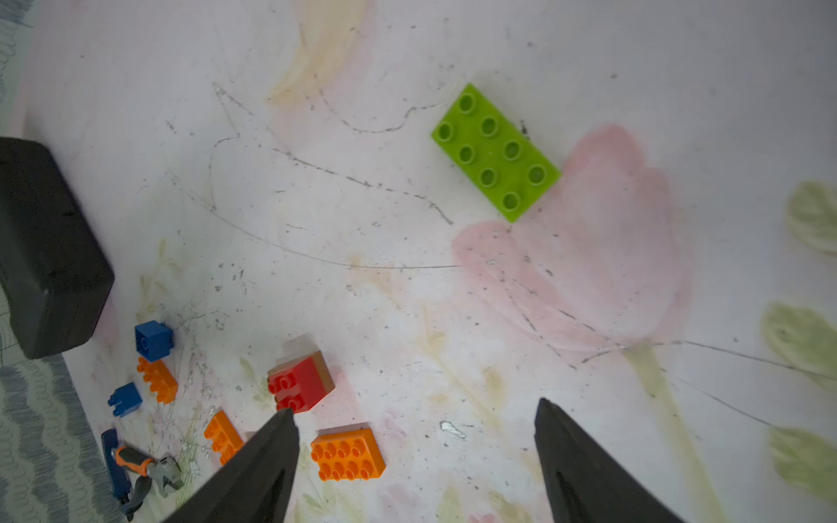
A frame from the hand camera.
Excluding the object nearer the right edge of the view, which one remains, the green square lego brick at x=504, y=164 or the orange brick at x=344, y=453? the orange brick
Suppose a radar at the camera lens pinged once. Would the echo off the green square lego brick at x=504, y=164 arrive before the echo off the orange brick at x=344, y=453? yes
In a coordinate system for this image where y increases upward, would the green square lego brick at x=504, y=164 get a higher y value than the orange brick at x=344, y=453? yes
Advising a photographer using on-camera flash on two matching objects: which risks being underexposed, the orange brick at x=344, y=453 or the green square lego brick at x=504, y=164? the orange brick
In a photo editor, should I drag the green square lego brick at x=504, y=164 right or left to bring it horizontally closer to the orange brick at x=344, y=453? left
